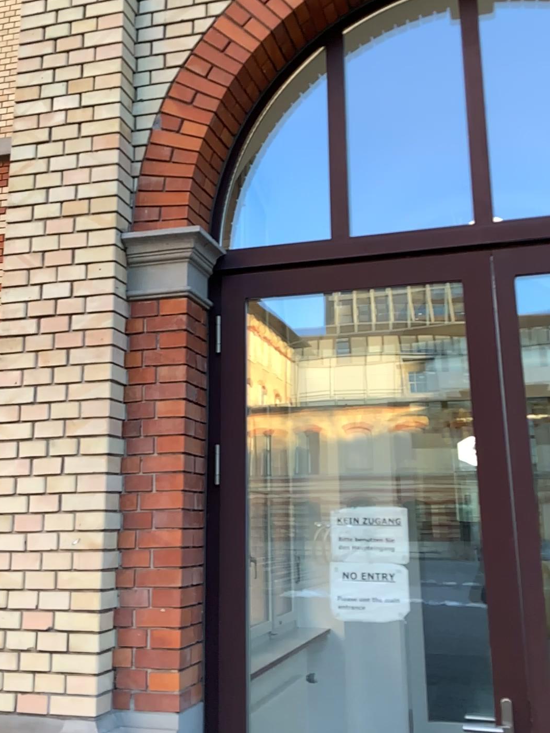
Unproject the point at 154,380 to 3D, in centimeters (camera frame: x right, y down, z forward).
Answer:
(-47, 5, 323)

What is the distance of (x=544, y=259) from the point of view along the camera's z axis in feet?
10.5

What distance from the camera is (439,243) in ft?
10.8

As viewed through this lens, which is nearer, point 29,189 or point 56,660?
point 56,660

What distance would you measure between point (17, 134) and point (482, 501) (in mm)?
2447

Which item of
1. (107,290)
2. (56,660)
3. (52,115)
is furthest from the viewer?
(52,115)

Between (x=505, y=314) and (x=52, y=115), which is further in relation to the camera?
(x=52, y=115)

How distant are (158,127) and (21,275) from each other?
0.85m

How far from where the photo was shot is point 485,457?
122 inches

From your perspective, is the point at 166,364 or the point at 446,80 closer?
the point at 166,364

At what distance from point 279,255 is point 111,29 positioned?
1.23 m

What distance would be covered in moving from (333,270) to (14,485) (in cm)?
153

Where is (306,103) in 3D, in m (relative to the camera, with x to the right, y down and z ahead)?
(0.14, -1.17, 3.61)

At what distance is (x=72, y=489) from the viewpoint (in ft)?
10.2

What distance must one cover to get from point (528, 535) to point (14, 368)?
81.3 inches

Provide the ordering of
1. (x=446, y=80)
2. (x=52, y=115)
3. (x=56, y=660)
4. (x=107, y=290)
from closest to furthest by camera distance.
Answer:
(x=56, y=660)
(x=107, y=290)
(x=52, y=115)
(x=446, y=80)

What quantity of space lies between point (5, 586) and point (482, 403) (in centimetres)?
191

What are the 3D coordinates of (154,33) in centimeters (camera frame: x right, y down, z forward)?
(-53, -147, 355)

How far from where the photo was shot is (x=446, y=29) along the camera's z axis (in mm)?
4066

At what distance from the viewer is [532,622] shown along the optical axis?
300 cm

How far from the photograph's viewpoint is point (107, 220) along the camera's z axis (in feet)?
10.8

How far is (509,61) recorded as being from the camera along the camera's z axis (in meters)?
4.24

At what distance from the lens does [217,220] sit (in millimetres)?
3649
